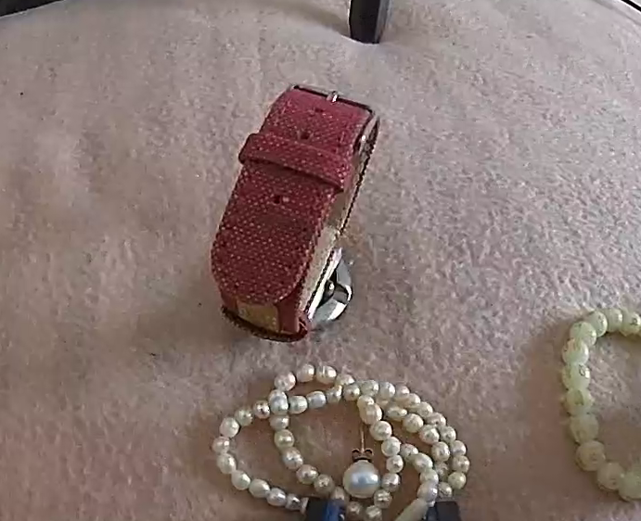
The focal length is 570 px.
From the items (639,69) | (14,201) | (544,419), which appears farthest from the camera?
(639,69)

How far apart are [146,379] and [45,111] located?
113 millimetres

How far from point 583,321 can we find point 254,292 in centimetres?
10.0

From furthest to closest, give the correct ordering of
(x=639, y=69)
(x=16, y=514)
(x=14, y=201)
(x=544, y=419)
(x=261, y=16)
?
(x=639, y=69) > (x=261, y=16) > (x=14, y=201) > (x=544, y=419) > (x=16, y=514)

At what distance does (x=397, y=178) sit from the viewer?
18.0 centimetres

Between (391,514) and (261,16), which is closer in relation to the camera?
(391,514)

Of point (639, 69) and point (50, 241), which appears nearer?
point (50, 241)

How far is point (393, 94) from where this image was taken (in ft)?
0.690

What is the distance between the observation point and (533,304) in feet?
0.516

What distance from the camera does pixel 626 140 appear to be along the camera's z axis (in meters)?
0.223

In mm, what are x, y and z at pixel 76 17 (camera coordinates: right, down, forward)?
(-109, -113, 224)

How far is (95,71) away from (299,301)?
0.462 ft

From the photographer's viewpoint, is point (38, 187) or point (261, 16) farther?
point (261, 16)

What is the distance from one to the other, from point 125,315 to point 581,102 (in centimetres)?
20.9

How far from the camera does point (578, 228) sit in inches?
7.12

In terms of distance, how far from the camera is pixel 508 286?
16.0 cm

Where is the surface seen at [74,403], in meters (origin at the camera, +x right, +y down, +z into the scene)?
(-0.058, 0.031, 0.122)

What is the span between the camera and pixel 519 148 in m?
0.202

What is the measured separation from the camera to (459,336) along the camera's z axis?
14.7 cm

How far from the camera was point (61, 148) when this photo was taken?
0.563 ft

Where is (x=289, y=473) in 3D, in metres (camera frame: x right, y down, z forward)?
(-0.007, 0.046, 0.120)

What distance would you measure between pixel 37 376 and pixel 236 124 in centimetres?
10.2

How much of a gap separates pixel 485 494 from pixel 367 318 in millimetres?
54
